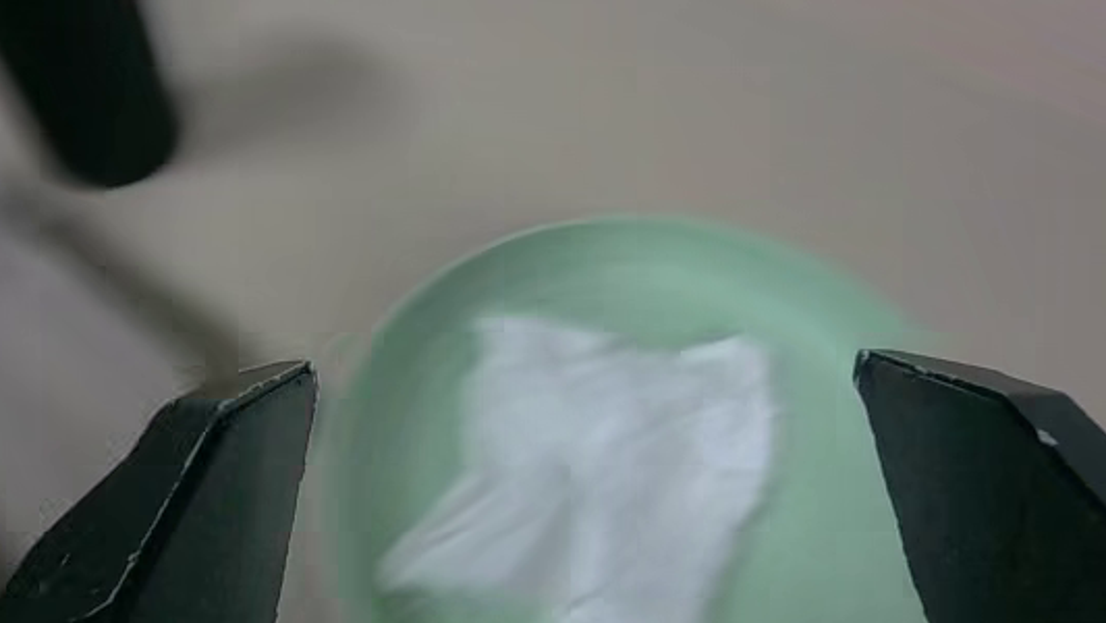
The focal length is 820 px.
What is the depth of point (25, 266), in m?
0.315
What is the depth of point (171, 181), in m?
0.348
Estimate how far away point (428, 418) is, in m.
0.257
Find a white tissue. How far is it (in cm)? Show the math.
Pixel: (617, 459)
Edge pixels: (465, 423), (740, 531)
Apparent span = √((740 − 465)² + (531 − 423)²) = 295 px
Actual span ≈ 8.8 cm
Distance = focal length × actual span ÷ apparent span = 820 × 8.8 ÷ 295 = 24.5 cm
